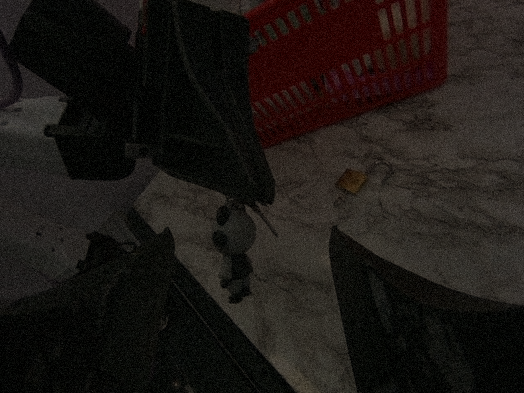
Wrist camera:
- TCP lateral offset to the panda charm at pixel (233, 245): 1 cm to the left
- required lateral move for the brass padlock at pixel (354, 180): Right
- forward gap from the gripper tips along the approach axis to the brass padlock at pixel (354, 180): 23 cm
